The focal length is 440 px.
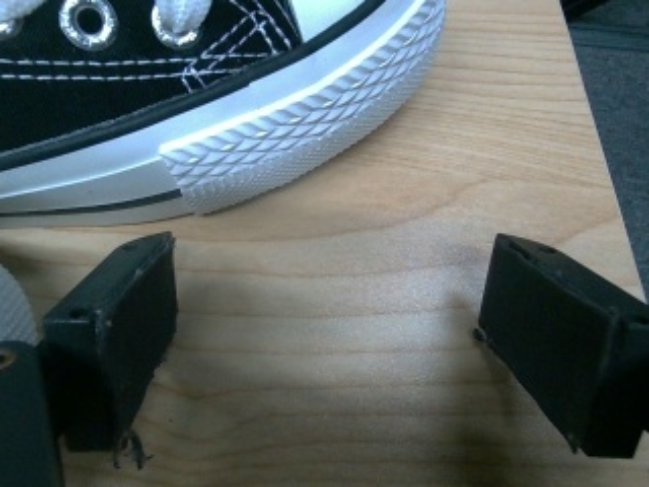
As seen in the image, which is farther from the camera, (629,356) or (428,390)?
(428,390)

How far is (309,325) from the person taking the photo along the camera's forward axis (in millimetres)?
106

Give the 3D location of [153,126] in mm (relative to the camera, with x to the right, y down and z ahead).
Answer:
(-35, -24, 87)

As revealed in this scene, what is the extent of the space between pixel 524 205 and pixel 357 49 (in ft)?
0.212

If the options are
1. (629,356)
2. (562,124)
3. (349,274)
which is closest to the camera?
(629,356)

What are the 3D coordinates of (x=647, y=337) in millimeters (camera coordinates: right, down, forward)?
(44, 13, 65)

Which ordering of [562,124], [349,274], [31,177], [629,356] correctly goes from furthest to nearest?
[562,124] → [349,274] → [31,177] → [629,356]

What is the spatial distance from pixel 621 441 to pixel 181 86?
0.098 metres

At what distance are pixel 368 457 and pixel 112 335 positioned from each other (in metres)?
0.061

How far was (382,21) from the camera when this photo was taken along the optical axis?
3.84 inches

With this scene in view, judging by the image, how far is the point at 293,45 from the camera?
9.3cm

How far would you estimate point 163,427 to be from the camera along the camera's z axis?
0.305 ft

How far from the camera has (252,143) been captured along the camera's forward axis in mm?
96

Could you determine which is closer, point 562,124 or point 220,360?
point 220,360

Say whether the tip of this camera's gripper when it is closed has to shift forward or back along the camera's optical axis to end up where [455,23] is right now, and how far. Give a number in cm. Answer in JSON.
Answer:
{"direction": "forward", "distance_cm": 5.0}

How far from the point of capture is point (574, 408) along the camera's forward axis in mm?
71

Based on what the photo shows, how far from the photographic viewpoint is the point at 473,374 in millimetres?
104

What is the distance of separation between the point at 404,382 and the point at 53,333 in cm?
7.3

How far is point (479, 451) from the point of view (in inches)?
3.82

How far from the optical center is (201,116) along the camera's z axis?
8.9 centimetres

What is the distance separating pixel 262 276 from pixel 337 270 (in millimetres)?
19

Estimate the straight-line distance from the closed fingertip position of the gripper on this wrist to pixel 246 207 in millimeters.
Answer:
27

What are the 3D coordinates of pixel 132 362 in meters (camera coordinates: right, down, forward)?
(-0.031, 0.019, 0.069)

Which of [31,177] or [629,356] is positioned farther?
[31,177]

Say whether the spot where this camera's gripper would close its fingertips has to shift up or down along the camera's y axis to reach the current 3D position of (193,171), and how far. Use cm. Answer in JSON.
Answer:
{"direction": "up", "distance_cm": 2.2}

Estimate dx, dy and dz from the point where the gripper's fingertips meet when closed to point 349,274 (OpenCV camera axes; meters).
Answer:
(0.008, 0.002, 0.000)

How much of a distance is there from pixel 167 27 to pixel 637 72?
4.312 feet
